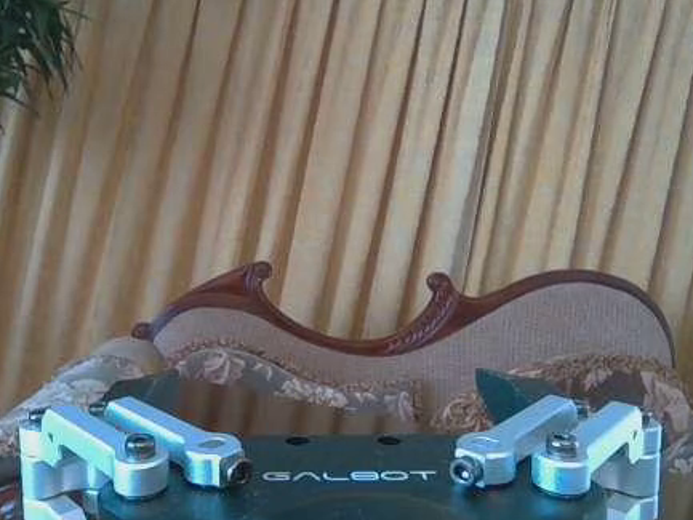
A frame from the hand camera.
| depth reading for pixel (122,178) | 237 centimeters |
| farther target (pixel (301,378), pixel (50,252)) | Pixel (50,252) |
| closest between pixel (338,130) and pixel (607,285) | Pixel (607,285) |
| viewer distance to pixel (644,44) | 263 centimeters |
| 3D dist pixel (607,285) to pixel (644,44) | 119 centimeters |
